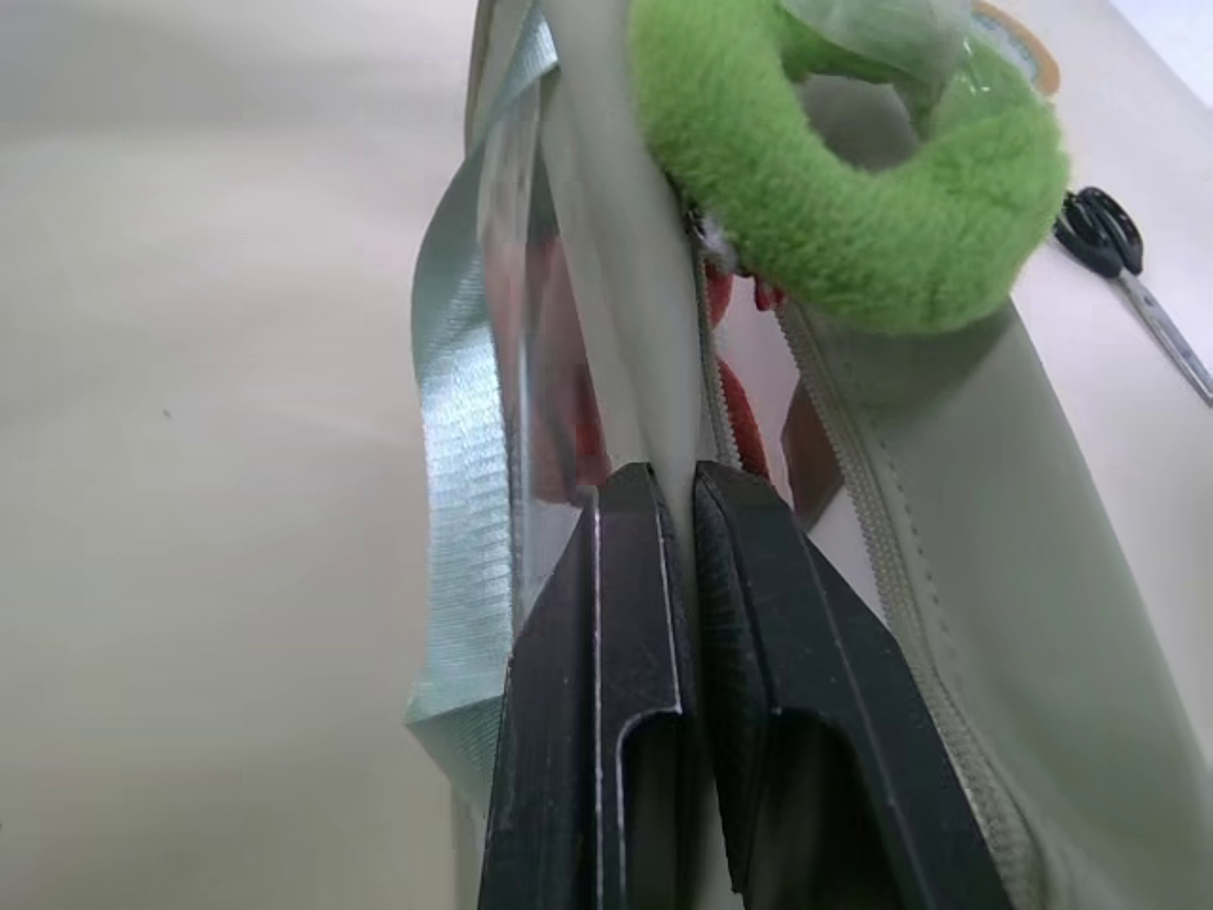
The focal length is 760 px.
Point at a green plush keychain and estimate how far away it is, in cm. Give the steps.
Position in the image: (912, 247)
Endpoints: (664, 166), (1066, 166)
Size in pixels = 1066 - 664 = 402 px
Actual size ≈ 5.5 cm
Depth = focal length * actual size / size in pixels = 760 * 5.5 / 402 = 10.4 cm
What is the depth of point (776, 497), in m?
0.08
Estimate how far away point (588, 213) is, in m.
0.11
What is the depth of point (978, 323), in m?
0.10
